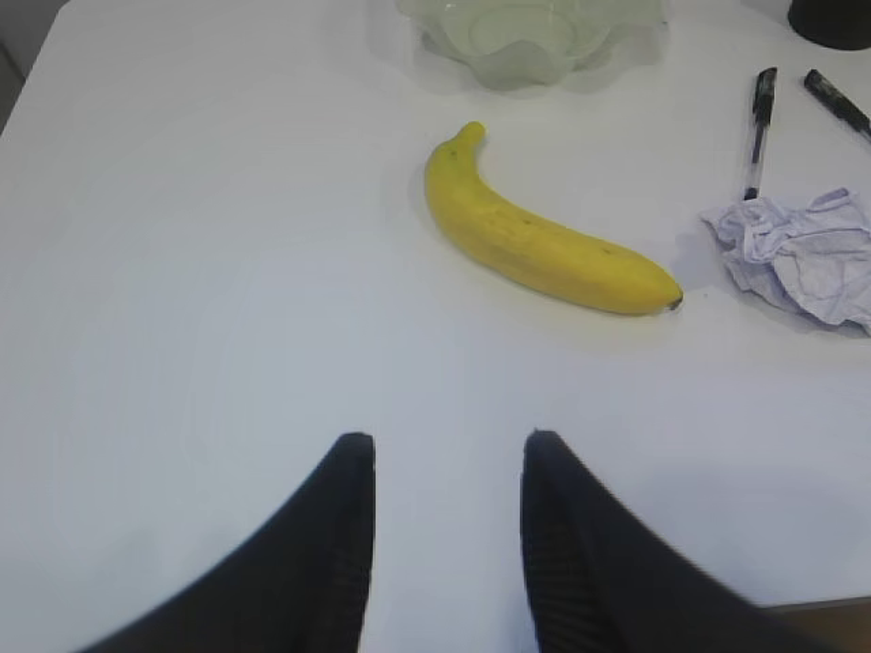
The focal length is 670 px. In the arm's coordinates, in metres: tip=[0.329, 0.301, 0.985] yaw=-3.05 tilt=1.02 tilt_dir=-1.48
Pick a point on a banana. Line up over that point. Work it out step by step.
Banana: at (543, 238)
Spot straight below the gripper: below the picture
Gap right in the picture ≈ 0.059 m
Gap up in the picture ≈ 0.222 m
Picture right, in the arm's axes = (cos(yaw), sin(yaw)) = (cos(-3.05), sin(-3.05)) = (-0.996, -0.091)
Picture up, in the arm's axes = (-sin(yaw), cos(yaw)) = (0.091, -0.996)
Move = gap right × picture right + gap up × picture up = 0.059 × (-0.996, -0.091) + 0.222 × (0.091, -0.996) = (-0.039, -0.226) m
New position = tip + move = (0.329, 0.301) + (-0.039, -0.226) = (0.290, 0.075) m
Length of the move = √((-0.039)² + (-0.226)²) = 0.229 m
Lined up before moving (within 0.02 m)? 0.229 ≥ 0.02, so no
